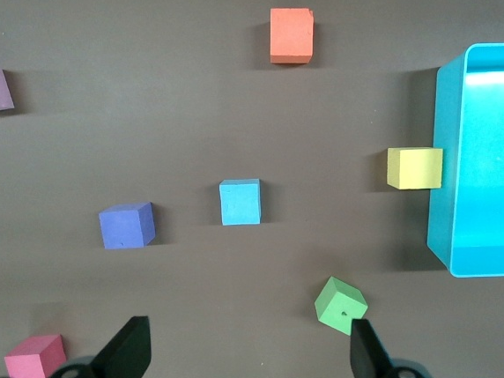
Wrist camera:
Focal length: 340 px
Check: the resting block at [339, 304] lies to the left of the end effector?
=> no
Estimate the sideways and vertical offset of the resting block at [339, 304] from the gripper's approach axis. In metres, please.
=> It's 0.117 metres to the right and 0.151 metres down.
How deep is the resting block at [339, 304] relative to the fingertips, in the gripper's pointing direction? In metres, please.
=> Something like 0.374 metres.
